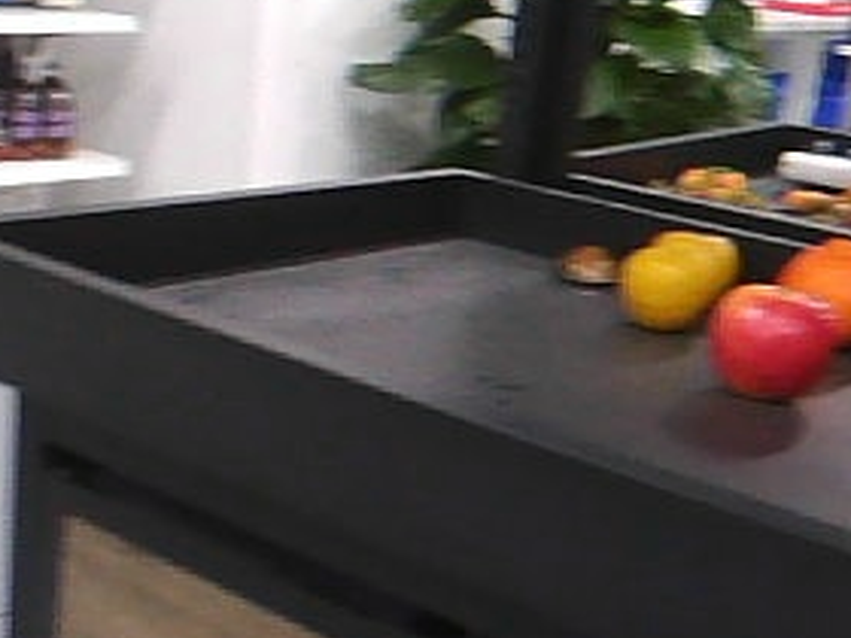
Hit the dark red apple sideways toward the farthest side edge of the frame. Which way is that, right or left? -> left
From which side should air be blown at the dark red apple to move it toward the photo's middle, left or right? -> right
